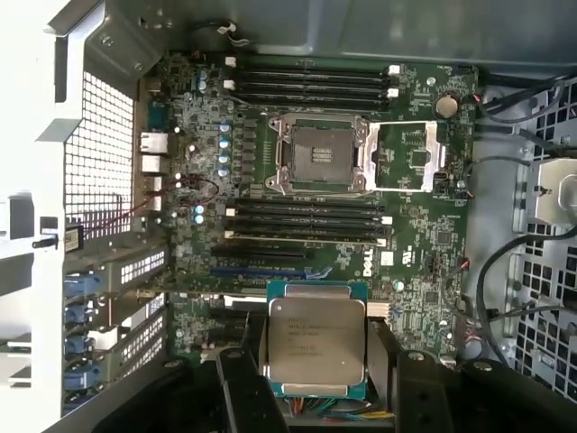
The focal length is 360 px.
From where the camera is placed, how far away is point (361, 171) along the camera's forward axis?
335 millimetres

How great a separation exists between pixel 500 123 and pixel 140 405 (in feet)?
1.28

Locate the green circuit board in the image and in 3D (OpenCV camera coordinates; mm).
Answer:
(433, 244), at (139, 23, 344)

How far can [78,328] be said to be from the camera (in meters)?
0.23

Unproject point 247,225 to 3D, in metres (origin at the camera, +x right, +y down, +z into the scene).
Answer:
(-0.039, 0.005, 0.334)

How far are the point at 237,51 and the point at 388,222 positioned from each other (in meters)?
0.21

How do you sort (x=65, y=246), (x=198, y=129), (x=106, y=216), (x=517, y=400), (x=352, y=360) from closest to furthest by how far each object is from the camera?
(x=517, y=400) → (x=352, y=360) → (x=65, y=246) → (x=106, y=216) → (x=198, y=129)

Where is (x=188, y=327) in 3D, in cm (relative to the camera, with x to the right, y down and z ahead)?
(-9.9, 10.4, 34.9)

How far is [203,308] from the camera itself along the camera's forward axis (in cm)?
34.8

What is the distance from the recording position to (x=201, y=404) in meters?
0.10

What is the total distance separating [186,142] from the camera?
0.34 meters

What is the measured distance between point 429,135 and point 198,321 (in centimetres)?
27.4

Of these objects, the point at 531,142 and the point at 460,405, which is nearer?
the point at 460,405

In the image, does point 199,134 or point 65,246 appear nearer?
point 65,246

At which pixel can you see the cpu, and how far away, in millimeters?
(315, 341), 158 millimeters

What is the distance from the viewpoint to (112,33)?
0.22 metres

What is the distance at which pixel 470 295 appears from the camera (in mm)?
360

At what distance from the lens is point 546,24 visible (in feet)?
0.86
